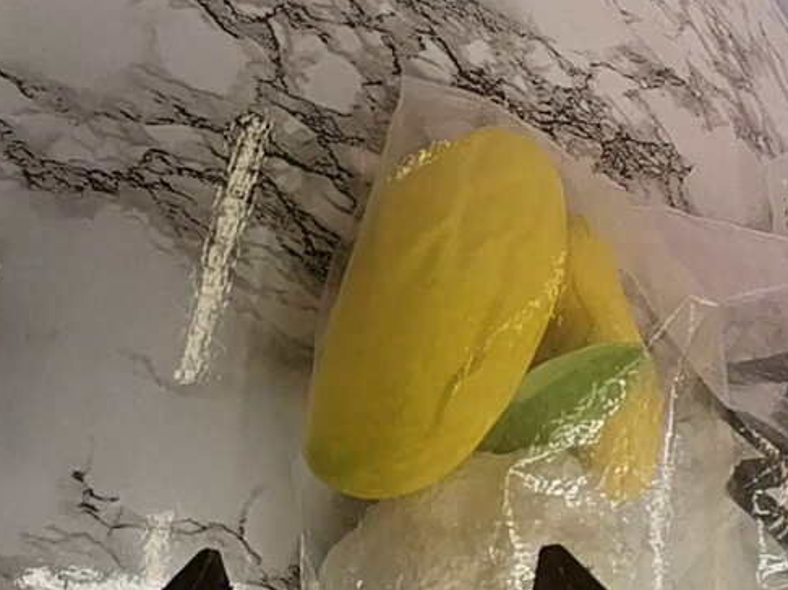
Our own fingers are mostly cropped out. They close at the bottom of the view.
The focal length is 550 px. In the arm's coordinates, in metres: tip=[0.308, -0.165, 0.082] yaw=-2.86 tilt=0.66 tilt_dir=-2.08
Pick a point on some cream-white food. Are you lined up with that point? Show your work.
Cream-white food: at (480, 576)
Going straight down, the gripper lands at: (263, 470)
Gap right in the picture ≈ 0.044 m
Gap up in the picture ≈ -0.025 m
Picture right, in the arm's axes = (cos(yaw), sin(yaw)) = (cos(-2.86), sin(-2.86)) = (-0.961, -0.278)
Picture up, in the arm's axes = (-sin(yaw), cos(yaw)) = (0.278, -0.961)
Move = gap right · picture right + gap up · picture up = 0.044 · (-0.961, -0.278) + (-0.025) · (0.278, -0.961) = (-0.049, 0.012) m
New position = tip + move = (0.308, -0.165) + (-0.049, 0.012) = (0.259, -0.153) m
Length of the move = √((-0.049)² + 0.012²) = 0.050 m
Lined up (within 0.02 m)? 0.050 ≥ 0.02, so no
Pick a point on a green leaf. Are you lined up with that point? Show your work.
Green leaf: at (561, 399)
Going straight down, the gripper lands at: (263, 470)
Gap right in the picture ≈ 0.078 m
Gap up in the picture ≈ 0.021 m
Picture right, in the arm's axes = (cos(yaw), sin(yaw)) = (cos(-2.86), sin(-2.86)) = (-0.961, -0.278)
Picture up, in the arm's axes = (-sin(yaw), cos(yaw)) = (0.278, -0.961)
Move = gap right · picture right + gap up · picture up = 0.078 · (-0.961, -0.278) + 0.021 · (0.278, -0.961) = (-0.069, -0.042) m
New position = tip + move = (0.308, -0.165) + (-0.069, -0.042) = (0.239, -0.207) m
Length of the move = √((-0.069)² + (-0.042)²) = 0.081 m
Lined up (within 0.02 m)? 0.081 ≥ 0.02, so no
